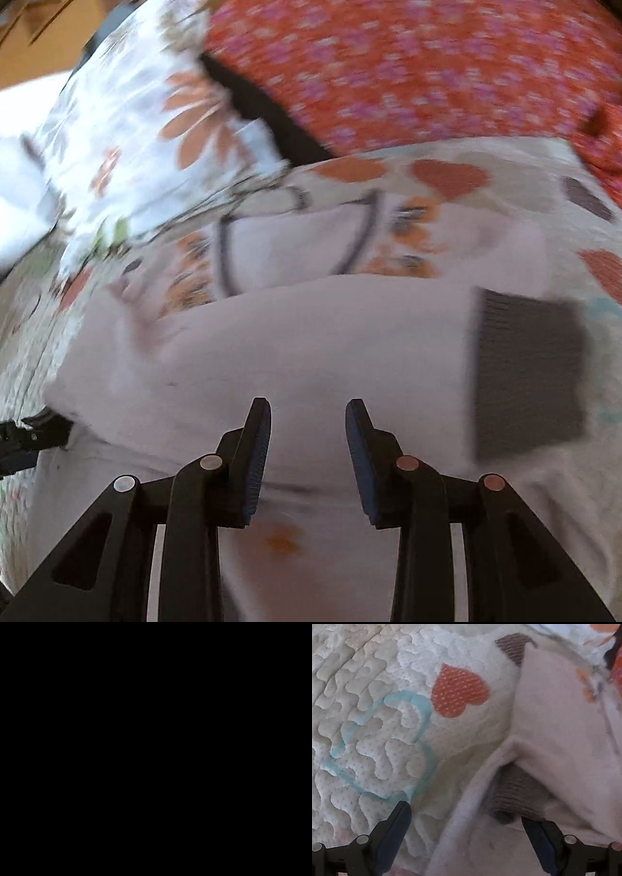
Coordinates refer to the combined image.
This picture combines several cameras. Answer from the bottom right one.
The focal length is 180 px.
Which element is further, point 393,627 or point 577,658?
point 577,658

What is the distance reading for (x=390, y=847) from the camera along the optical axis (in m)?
0.073

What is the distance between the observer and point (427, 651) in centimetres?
16.4

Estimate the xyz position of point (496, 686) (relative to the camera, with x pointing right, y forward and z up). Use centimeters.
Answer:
(3.1, 17.5, 6.7)

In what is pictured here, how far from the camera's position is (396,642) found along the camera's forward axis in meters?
0.156

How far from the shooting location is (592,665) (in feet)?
0.821

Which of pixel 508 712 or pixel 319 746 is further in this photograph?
pixel 508 712

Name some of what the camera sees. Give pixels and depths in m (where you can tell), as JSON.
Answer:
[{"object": "cuff", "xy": [513, 796]}, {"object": "quilted bedspread", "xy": [334, 702], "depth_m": 0.121}]

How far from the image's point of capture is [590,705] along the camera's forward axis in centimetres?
20.0

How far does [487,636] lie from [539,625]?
0.391 ft

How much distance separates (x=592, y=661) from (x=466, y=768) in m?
0.331

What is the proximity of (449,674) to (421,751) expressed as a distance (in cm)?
8.4

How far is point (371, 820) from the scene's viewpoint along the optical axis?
4.19 inches

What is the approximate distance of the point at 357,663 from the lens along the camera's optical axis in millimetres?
137

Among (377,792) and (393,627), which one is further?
(393,627)

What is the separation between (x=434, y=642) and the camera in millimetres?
170

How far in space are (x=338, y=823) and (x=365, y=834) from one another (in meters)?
0.023

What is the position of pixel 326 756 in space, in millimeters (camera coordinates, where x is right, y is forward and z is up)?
(-112, 108, -4)
